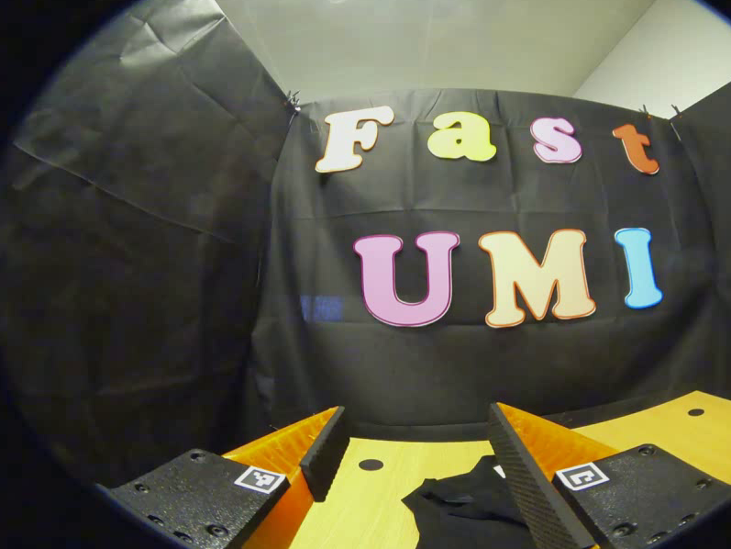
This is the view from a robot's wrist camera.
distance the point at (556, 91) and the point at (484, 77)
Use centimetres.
approx. 66.4cm
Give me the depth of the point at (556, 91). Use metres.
approx. 1.602m
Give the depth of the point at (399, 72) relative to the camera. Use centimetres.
approx. 184.0cm
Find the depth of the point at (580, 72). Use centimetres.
approx. 127.2cm
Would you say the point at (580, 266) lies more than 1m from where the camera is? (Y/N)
N
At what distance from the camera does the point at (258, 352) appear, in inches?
approx. 33.2in
